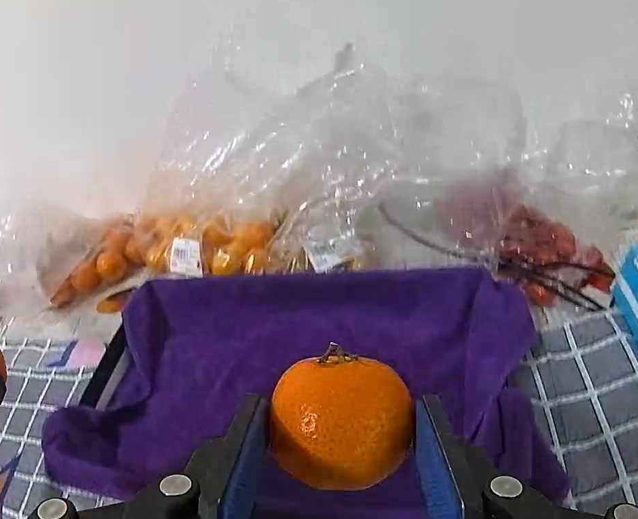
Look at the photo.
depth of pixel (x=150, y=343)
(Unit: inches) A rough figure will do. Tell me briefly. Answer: The camera sees pixel (x=150, y=343) at a depth of 14 in.
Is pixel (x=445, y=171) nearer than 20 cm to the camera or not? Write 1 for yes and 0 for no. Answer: 0
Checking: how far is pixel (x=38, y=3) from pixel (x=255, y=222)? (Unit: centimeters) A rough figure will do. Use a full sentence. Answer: A straight line from pixel (x=38, y=3) to pixel (x=255, y=222) would be 41 cm long.
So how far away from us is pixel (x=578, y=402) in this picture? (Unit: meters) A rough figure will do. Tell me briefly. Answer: Pixel (x=578, y=402) appears at a camera distance of 0.25 m.
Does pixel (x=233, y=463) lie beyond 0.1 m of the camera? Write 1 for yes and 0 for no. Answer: 0
